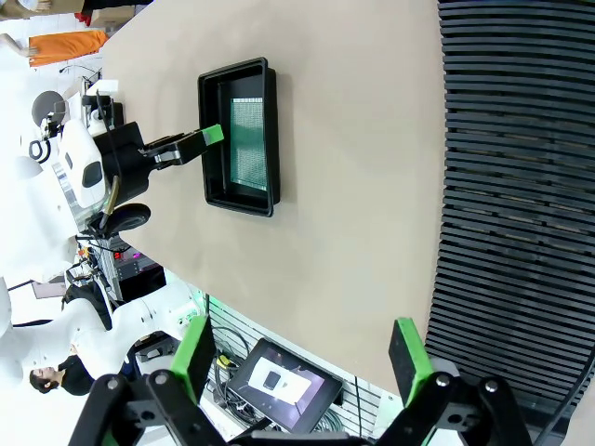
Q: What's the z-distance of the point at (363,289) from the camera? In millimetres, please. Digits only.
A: 369
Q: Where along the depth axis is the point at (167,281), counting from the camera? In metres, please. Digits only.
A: 1.037
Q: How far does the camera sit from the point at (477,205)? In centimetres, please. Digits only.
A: 24.0
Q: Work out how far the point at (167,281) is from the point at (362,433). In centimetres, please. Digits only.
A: 75.6
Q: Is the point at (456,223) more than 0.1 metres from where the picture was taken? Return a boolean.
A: true
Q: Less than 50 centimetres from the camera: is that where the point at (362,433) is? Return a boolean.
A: false
